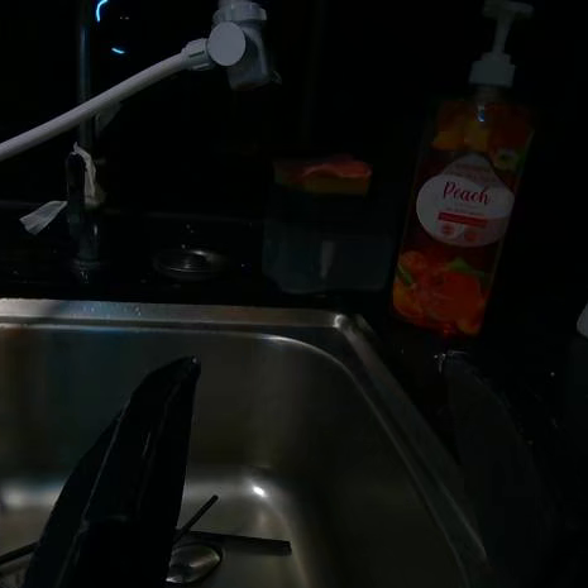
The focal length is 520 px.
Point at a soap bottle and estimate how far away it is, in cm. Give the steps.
Position in the image: (477, 142)
Edge pixels: (422, 152), (519, 178)
Apparent size = √((519 − 422)² + (178 − 152)²) = 100 px
Real size ≈ 8.3 cm
Distance from the camera = focal length × real size ÷ apparent size = 520 × 8.3 ÷ 100 = 43.2 cm
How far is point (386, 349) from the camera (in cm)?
46.4
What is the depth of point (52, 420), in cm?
52.7
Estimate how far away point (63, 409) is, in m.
0.53
